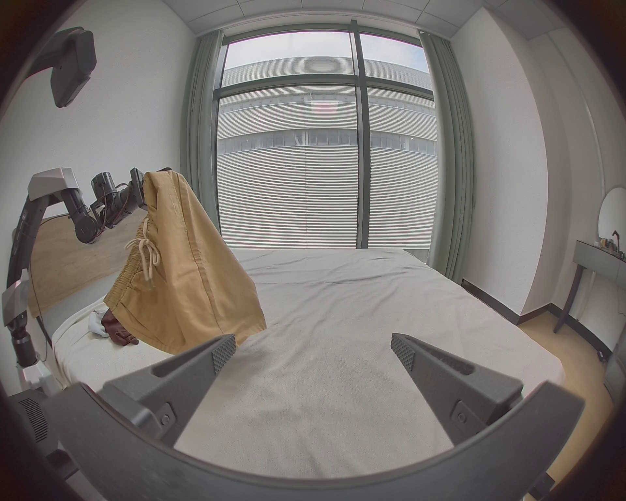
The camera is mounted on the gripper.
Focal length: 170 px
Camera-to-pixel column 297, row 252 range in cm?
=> 137.0
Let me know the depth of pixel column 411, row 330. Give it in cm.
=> 46.2
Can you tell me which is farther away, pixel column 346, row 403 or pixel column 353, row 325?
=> pixel column 353, row 325
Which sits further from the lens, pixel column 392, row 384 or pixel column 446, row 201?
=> pixel column 446, row 201
